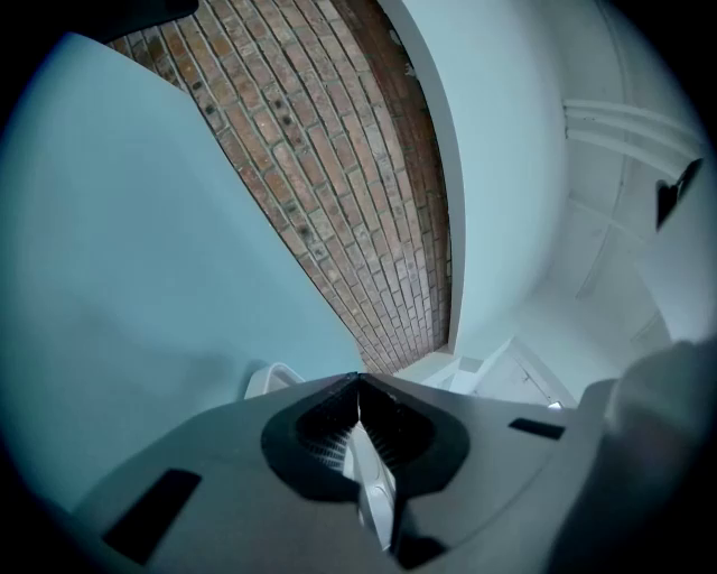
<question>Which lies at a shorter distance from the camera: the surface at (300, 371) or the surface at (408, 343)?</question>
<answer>the surface at (300, 371)</answer>
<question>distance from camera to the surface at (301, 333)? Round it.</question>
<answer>36 cm</answer>
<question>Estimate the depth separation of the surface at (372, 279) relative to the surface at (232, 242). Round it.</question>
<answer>55 cm</answer>
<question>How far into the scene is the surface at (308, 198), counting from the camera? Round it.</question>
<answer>52 cm</answer>
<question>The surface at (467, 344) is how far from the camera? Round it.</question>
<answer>147 cm</answer>
